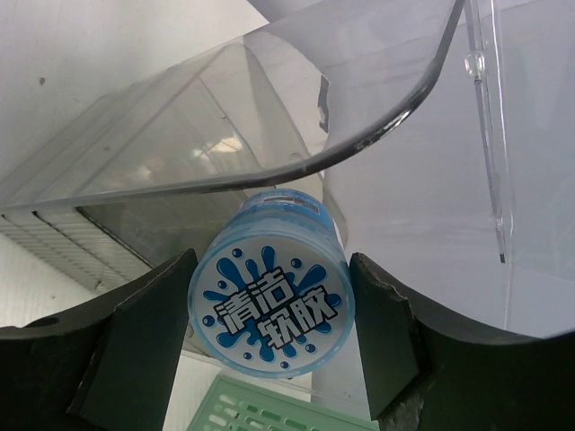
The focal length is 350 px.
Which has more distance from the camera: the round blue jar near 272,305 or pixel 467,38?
Pixel 467,38 is further.
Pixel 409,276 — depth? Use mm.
Roughly 586 mm.
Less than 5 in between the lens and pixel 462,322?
Yes.
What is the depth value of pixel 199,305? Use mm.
Depth: 130 mm.
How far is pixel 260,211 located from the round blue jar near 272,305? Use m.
approx 0.038 m
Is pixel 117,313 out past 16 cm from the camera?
No.
